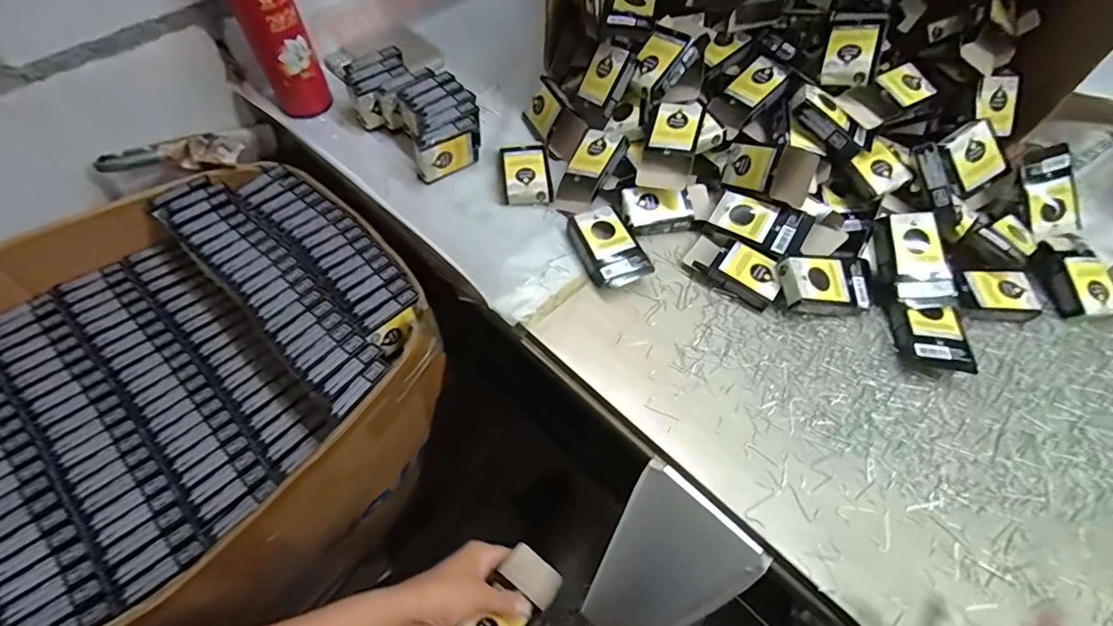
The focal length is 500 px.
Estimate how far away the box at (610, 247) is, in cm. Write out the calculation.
Edge pixels: (586, 210), (626, 285)
True span ≈ 9.0 cm
Span in pixels = sqrt((626 - 586)^2 + (285 - 210)^2) = 85 px
Depth = focal length * true span / span in pixels = 500 * 9.0 / 85 = 52.9 cm
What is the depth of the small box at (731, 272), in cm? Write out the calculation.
Edge pixels: (692, 245), (779, 292)
True span ≈ 10.2 cm
Span in pixels = sqrt((779 - 692)^2 + (292 - 245)^2) = 99 px
Depth = focal length * true span / span in pixels = 500 * 10.2 / 99 = 51.5 cm
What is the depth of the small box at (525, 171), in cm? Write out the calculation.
Edge pixels: (526, 145), (526, 205)
True span ≈ 7.0 cm
Span in pixels = 205 - 145 = 60 px
Depth = focal length * true span / span in pixels = 500 * 7.0 / 60 = 58.3 cm
